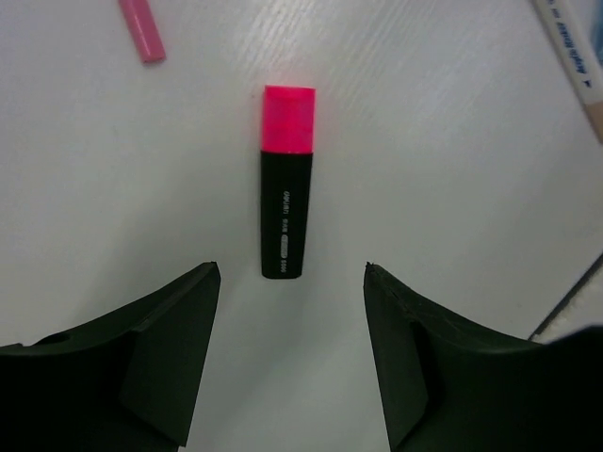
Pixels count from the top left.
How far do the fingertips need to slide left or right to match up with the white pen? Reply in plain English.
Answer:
15 cm right.
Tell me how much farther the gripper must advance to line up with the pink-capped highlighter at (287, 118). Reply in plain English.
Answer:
8 cm more.
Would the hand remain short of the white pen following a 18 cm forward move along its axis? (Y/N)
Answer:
N.
